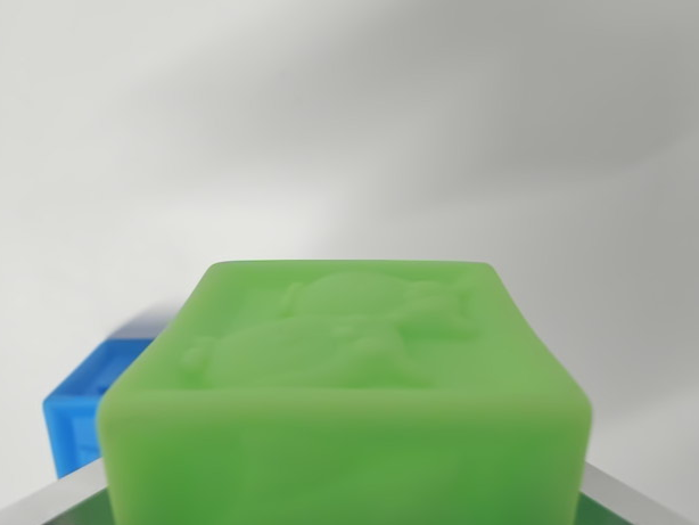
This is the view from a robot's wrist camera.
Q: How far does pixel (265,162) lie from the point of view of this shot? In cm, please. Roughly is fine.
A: 23 centimetres
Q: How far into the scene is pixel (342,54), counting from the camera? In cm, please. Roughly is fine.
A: 22 centimetres
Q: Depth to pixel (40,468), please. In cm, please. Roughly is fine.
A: 27 centimetres
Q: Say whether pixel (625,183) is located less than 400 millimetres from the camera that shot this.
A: yep
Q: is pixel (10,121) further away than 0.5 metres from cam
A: nope
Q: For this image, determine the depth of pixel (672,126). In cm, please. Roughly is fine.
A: 22 centimetres
